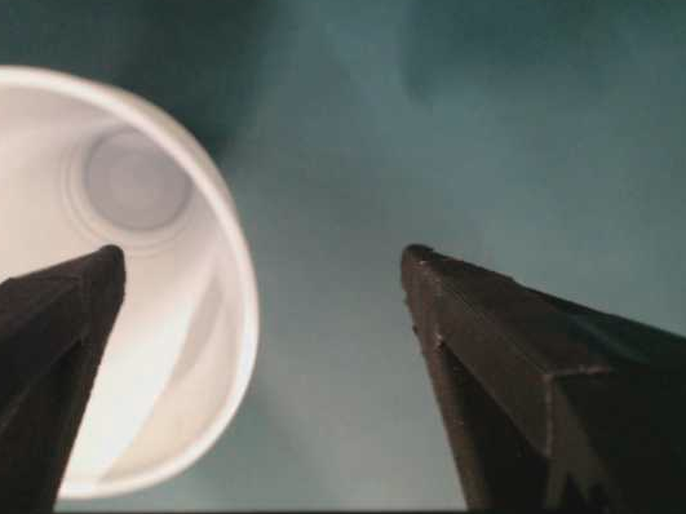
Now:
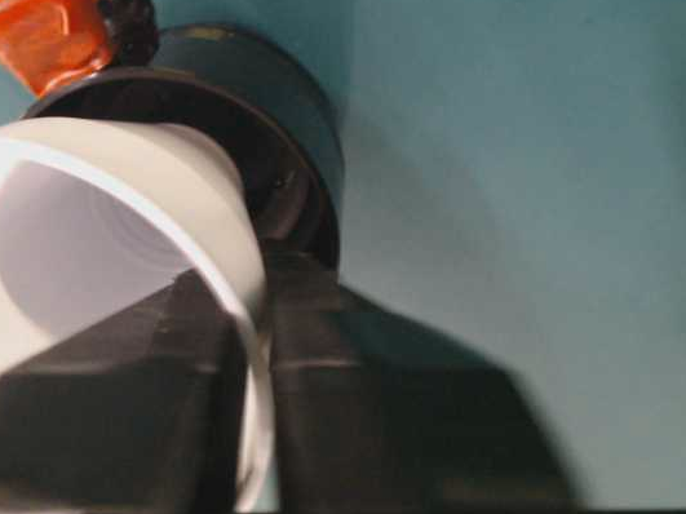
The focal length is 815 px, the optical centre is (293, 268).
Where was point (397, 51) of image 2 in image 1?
out of view
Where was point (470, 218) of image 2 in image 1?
out of view
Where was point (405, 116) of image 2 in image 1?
out of view
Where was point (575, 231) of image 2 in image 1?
out of view
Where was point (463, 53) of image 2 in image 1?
out of view
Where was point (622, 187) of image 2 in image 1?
out of view
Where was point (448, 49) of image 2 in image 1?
out of view
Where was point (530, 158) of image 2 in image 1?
out of view
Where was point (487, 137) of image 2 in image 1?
out of view
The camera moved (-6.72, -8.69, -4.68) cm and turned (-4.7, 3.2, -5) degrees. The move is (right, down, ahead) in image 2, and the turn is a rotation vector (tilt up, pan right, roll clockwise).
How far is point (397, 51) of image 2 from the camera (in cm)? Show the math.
Match in image 1: out of view, so can't triangulate
Estimated depth ≈ 20.2 cm
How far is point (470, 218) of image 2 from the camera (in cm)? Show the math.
Match in image 1: out of view, so can't triangulate
Estimated depth ≈ 22.1 cm
